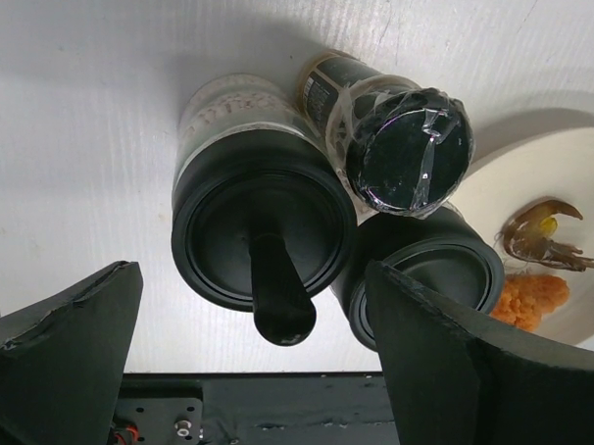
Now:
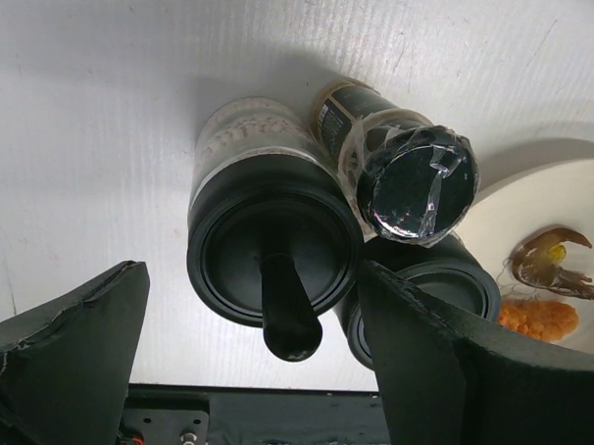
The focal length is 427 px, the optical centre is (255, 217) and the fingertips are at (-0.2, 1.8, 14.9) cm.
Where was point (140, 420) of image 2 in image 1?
[133, 409]
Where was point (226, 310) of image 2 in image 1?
[215, 295]
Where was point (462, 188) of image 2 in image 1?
[456, 155]
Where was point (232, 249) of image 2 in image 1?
[219, 231]
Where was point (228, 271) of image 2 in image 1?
[215, 253]
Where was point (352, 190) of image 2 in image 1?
[341, 162]
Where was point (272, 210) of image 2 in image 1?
[259, 188]
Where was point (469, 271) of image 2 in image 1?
[470, 246]
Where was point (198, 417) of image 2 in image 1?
[191, 404]
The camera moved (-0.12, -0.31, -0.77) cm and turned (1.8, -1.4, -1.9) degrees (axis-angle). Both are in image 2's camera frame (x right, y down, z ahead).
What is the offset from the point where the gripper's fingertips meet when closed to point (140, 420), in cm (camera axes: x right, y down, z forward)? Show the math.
Match in image 1: (133, 409)
Lens distortion: small
Without the rotation = (133, 409) rotated by (-1.8, 1.4, 1.9) degrees = (136, 420)
Parallax in x = 136 − 140 = -4 px, too small to triangulate
Estimated depth ≈ 33.8 cm
Right of the camera = (x − centre x) × depth / focal length = (140 − 255) × 33.8 / 427 = -9.1 cm
Down from the camera = (y − centre y) × depth / focal length = (420 − 217) × 33.8 / 427 = 16.1 cm
From the fingertips = (right, down, depth) − fingertips = (-9.1, 16.1, 33.8) − (-0.2, 1.8, 14.9) = (-8.9, 14.3, 18.9) cm
Would closing now pinch that exact spot? no
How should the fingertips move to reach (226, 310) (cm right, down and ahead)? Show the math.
Match in image 1: (215, 295)
Lens distortion: small
Without the rotation = (215, 295) rotated by (-1.8, 1.4, 1.9) degrees = (222, 308)
Parallax in x = 222 − 226 = -4 px, too small to triangulate
Estimated depth ≈ 15.1 cm
Right of the camera = (x − centre x) × depth / focal length = (226 − 255) × 15.1 / 427 = -1.0 cm
Down from the camera = (y − centre y) × depth / focal length = (310 − 217) × 15.1 / 427 = 3.3 cm
From the fingertips = (right, down, depth) − fingertips = (-1.0, 3.3, 15.1) − (-0.2, 1.8, 14.9) = (-0.8, 1.5, 0.2) cm
Would closing now pinch that exact spot? maybe
